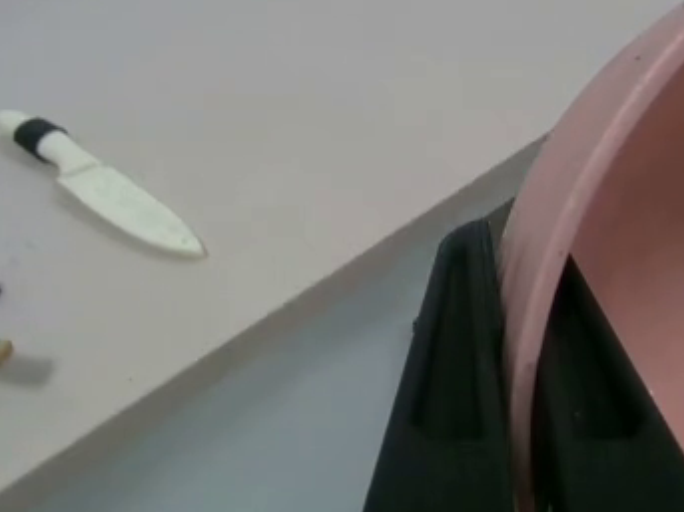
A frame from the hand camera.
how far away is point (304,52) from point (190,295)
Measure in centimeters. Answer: 29.9 cm
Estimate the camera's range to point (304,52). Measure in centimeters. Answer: 56.5 cm
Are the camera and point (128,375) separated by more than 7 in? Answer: yes
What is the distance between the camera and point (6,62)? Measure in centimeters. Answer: 62.2 cm
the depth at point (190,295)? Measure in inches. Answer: 13.3 in
